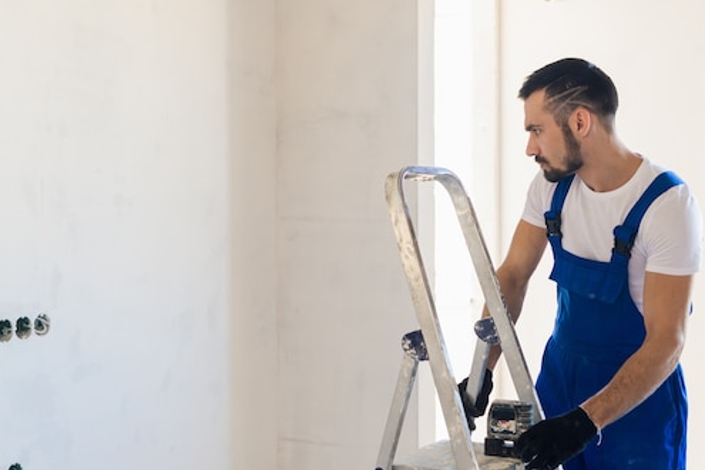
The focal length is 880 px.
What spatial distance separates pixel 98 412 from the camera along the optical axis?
2211 millimetres

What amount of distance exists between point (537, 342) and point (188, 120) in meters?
1.77

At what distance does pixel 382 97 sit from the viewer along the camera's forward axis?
286 centimetres

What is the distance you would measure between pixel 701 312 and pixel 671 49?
964 millimetres

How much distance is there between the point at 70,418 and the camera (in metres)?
2.10

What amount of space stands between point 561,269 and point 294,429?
4.60 feet

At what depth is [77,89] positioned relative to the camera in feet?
6.91

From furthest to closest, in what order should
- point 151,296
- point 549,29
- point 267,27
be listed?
point 549,29
point 267,27
point 151,296

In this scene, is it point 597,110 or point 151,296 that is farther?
point 151,296

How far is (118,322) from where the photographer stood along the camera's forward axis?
2282mm

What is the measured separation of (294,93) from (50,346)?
1311mm

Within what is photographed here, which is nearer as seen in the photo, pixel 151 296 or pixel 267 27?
pixel 151 296

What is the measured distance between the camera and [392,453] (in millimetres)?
1641

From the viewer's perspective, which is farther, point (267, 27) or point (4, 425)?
point (267, 27)

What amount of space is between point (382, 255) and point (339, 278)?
179 millimetres

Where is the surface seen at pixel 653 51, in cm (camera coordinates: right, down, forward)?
(111, -68, 324)

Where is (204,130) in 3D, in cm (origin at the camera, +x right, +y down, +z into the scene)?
(-45, -32, 265)

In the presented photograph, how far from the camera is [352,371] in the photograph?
9.67 ft

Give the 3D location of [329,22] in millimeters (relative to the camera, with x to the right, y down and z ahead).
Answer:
(-76, -708, 2926)

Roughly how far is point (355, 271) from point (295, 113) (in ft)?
1.89

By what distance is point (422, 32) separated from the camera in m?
2.82

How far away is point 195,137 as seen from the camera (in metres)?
2.61

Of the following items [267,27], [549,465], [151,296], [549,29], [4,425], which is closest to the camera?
[549,465]
